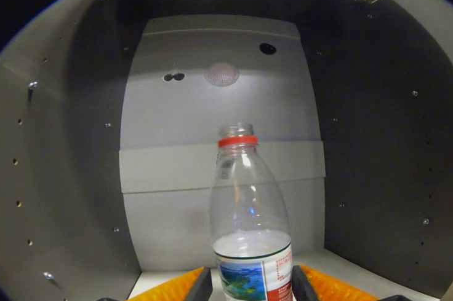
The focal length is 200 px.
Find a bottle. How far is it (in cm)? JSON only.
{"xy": [250, 230], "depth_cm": 13.2}
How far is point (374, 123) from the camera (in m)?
0.22
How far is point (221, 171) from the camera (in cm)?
14.4
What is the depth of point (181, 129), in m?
0.30
